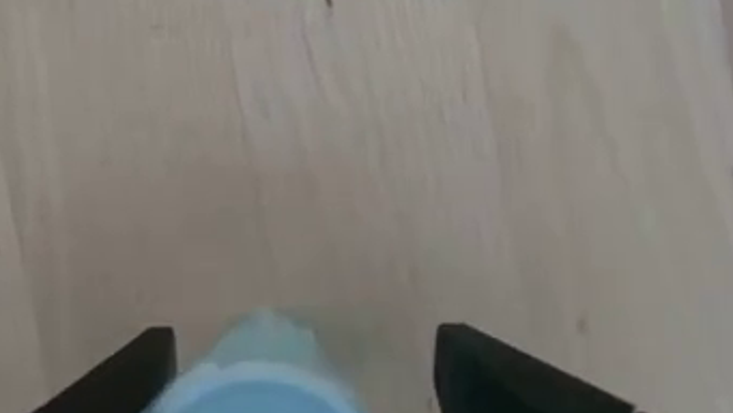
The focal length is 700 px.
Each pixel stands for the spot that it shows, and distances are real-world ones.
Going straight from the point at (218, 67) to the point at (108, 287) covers 5cm.
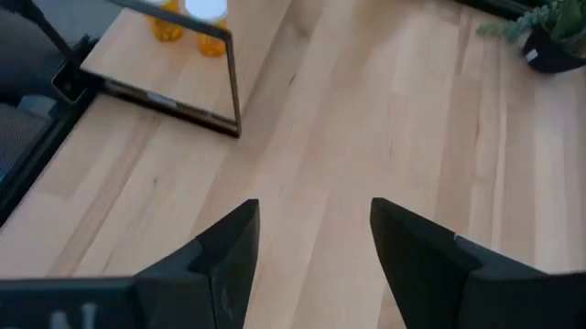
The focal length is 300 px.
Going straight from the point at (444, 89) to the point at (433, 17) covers 15cm.
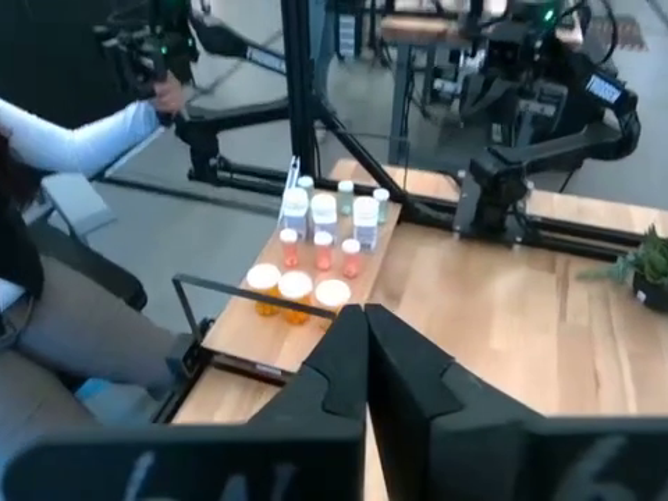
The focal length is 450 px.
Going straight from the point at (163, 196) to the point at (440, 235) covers 197cm.
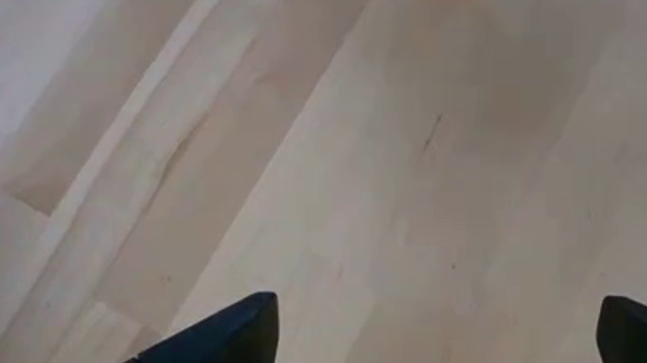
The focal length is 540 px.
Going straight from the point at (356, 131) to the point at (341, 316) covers 11cm.
